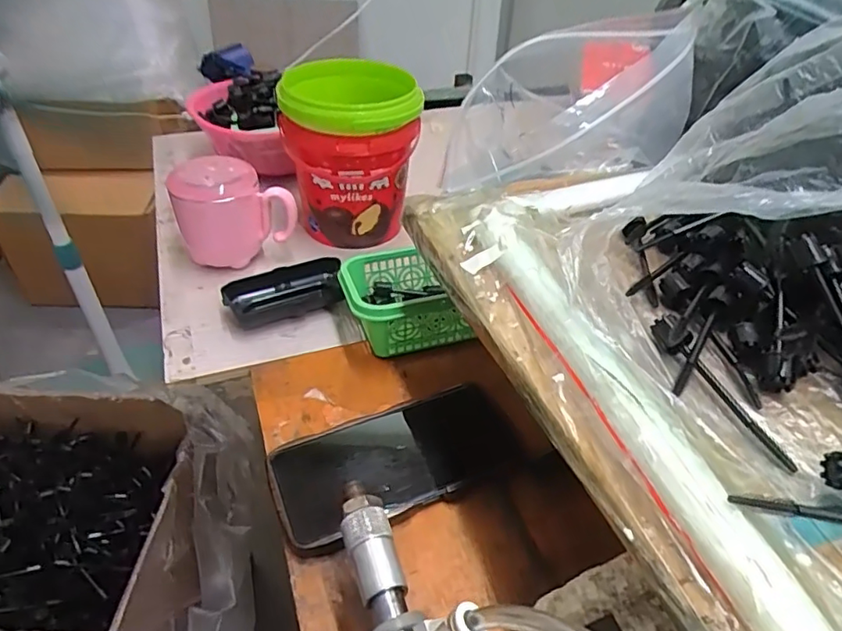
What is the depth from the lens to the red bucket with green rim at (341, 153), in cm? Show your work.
Edge pixels: (349, 58), (349, 248)
Real size across the view ≈ 19.7 cm
Size in pixels = 248 − 58 = 190 px
Focal length ≈ 560 px
Depth = focal length × real size ÷ size in pixels = 560 × 19.7 ÷ 190 = 58.1 cm
